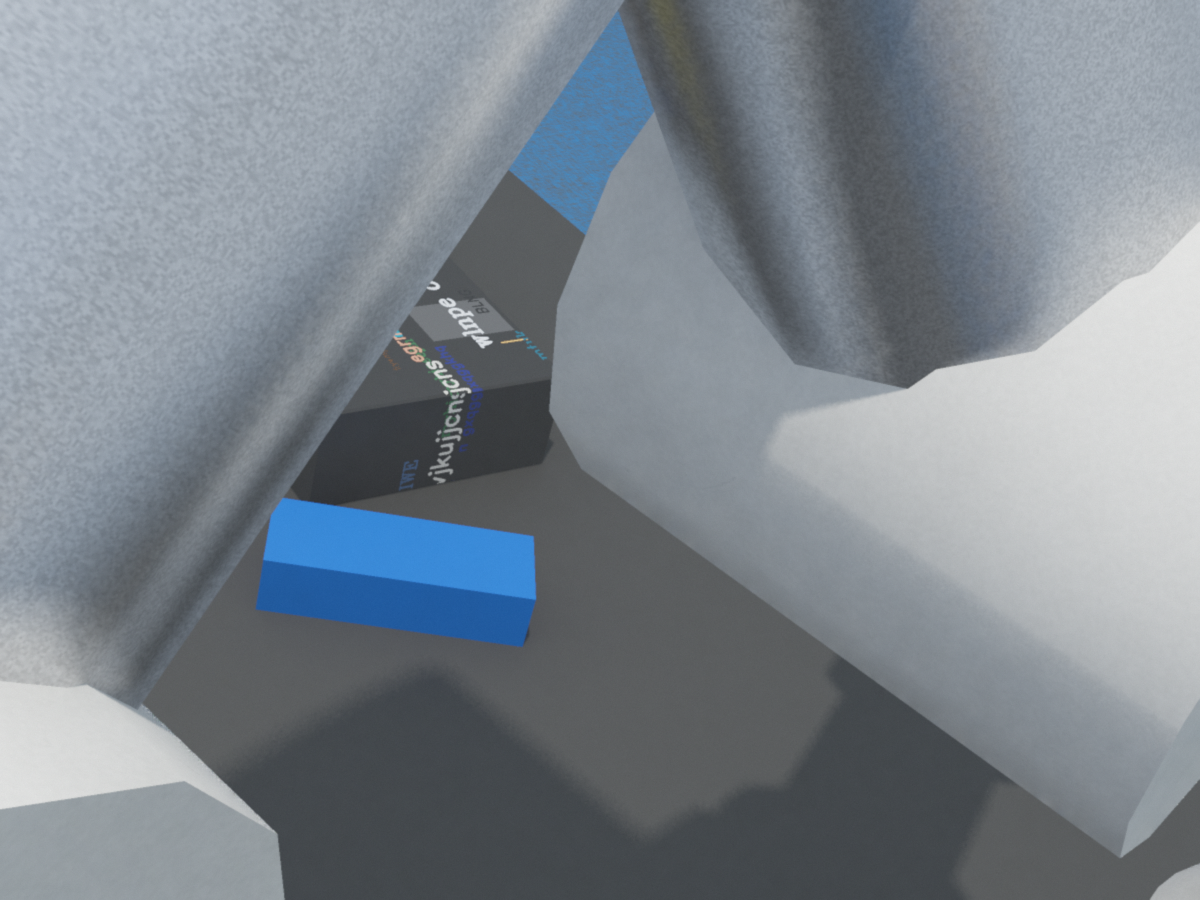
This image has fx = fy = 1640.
How far does the spot at pixel [577, 530] sit from the block at [398, 573]? -> 8.7 cm.
Checking: how far is the spot at pixel [337, 315] from my camera right now? -> 14.2 cm.
Measure the spot at pixel [337, 315] to the spot at pixel [974, 744], straight line. -> 11.4 cm.
How far off is the spot at pixel [634, 151] from the spot at pixel [1145, 179]? -> 6.5 cm.
Tell me the distance from the viewpoint to the spot at pixel [1080, 25]. -> 16.7 cm.
What's farther from the viewpoint: the spot at pixel [634, 151] or the block at [398, 573]? -> The block at [398, 573].
Tell which is farther away: the spot at pixel [1145, 179] or the spot at pixel [338, 435]. -> The spot at pixel [338, 435].
What's the depth of the spot at pixel [577, 530] in this frame? -> 55.0 cm.
